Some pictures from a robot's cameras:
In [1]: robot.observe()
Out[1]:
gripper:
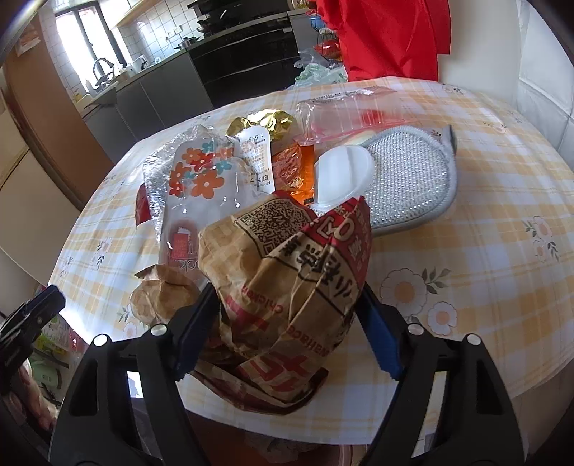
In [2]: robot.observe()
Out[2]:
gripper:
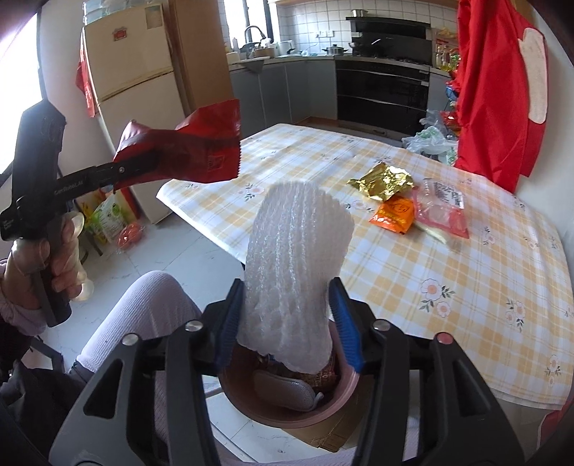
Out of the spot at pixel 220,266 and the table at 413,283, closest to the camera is the table at 413,283.
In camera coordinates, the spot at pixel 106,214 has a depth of 1.057 meters.
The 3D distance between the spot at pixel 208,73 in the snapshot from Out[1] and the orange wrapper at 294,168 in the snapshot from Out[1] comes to 1.955 meters.
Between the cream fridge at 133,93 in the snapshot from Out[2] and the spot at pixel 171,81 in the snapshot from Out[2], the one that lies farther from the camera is the spot at pixel 171,81 in the snapshot from Out[2].
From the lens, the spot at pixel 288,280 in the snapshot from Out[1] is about 0.088 meters away.
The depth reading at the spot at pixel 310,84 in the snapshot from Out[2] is 1.924 meters.
